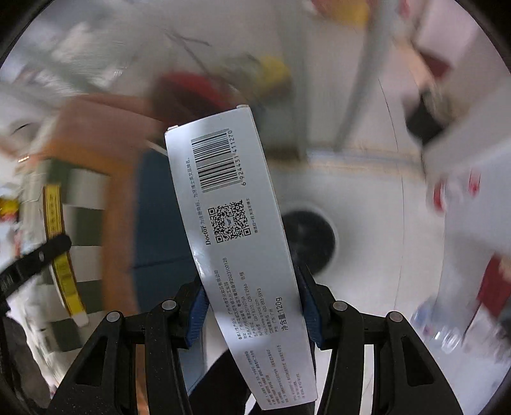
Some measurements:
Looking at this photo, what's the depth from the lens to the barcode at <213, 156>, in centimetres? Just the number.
10
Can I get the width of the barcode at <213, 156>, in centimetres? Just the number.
2
